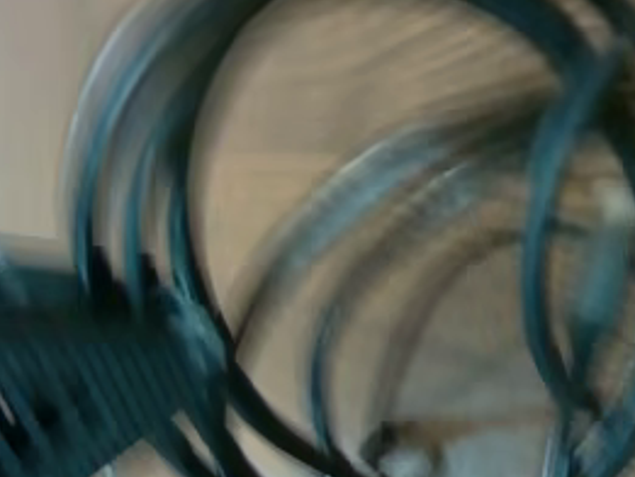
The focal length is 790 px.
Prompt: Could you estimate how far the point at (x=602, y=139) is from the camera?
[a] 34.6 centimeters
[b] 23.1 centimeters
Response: b

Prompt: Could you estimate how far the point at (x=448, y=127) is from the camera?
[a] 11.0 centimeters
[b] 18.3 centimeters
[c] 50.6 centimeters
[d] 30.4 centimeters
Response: d

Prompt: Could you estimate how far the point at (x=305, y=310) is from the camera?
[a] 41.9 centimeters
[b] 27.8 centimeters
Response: a

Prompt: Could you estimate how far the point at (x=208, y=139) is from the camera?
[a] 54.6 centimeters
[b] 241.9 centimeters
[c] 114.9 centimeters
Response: a

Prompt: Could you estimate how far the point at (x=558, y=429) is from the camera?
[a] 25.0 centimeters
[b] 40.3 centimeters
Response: a

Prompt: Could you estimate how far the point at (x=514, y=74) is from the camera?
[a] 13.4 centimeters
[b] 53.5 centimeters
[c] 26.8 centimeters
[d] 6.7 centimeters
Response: c

